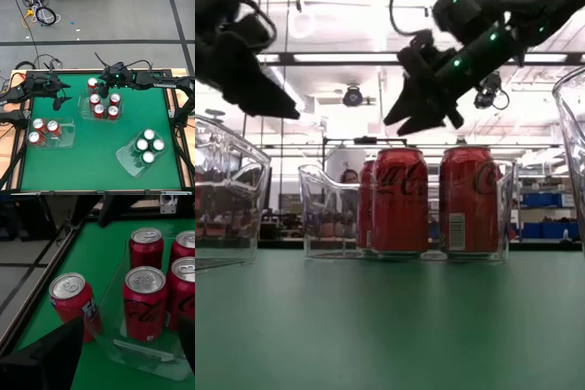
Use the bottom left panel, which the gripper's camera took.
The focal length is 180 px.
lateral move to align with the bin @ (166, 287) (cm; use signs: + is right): 6.1
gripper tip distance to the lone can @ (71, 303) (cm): 15.9
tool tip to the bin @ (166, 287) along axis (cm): 13.0
